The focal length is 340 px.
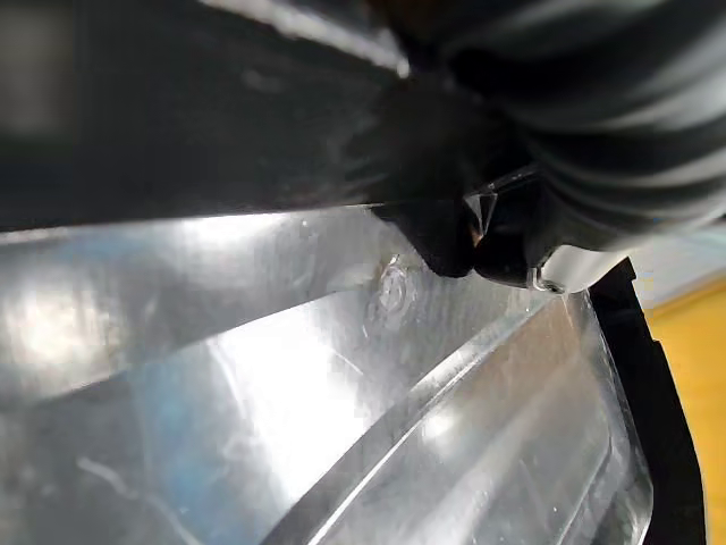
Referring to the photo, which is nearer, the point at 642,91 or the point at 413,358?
the point at 642,91

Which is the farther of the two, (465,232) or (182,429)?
(465,232)

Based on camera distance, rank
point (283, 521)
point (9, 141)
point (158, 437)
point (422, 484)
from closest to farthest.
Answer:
1. point (9, 141)
2. point (158, 437)
3. point (283, 521)
4. point (422, 484)

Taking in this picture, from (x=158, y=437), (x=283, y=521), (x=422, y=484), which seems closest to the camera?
(x=158, y=437)

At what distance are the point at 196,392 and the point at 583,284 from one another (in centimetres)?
9.0

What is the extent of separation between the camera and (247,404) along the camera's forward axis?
7.6cm

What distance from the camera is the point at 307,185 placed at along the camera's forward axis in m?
0.073

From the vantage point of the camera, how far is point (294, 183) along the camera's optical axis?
2.68 inches

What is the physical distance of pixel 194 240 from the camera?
6.0 cm

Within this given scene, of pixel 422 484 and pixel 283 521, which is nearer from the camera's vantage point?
pixel 283 521

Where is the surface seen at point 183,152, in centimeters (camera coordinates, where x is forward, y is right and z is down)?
(4.5, -2.5, -1.7)

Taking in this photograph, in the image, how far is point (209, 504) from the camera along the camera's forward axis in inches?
2.82

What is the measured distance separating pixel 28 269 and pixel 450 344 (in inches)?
4.29

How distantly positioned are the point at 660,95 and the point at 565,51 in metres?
0.013

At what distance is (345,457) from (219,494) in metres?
0.032

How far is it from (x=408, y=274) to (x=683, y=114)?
76mm

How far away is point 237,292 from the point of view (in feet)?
0.242

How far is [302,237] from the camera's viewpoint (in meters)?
0.088

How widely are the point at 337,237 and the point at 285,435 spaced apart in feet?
0.171

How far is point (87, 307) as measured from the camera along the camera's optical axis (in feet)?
0.154

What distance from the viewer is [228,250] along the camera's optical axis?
6.7 cm

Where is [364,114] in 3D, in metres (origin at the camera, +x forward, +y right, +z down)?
(0.054, -0.001, -0.027)

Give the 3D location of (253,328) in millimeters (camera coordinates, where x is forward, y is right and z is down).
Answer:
(79, -28, 10)
